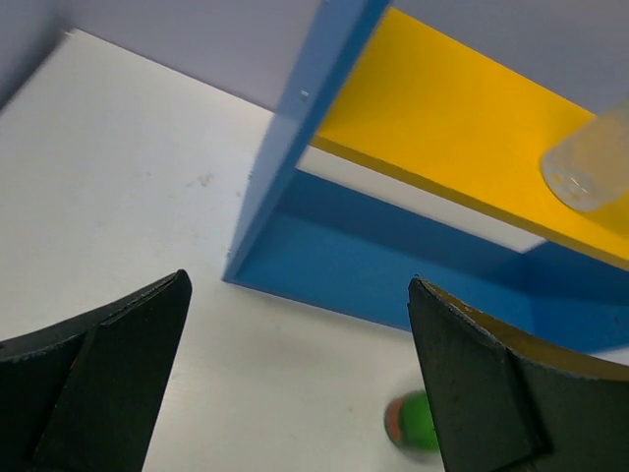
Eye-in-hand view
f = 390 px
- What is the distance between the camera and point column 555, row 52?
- 483 mm
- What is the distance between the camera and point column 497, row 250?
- 667 mm
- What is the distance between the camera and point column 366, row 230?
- 574 mm
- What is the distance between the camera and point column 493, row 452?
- 80 mm
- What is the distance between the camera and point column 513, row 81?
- 384 mm
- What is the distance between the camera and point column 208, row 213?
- 498 mm
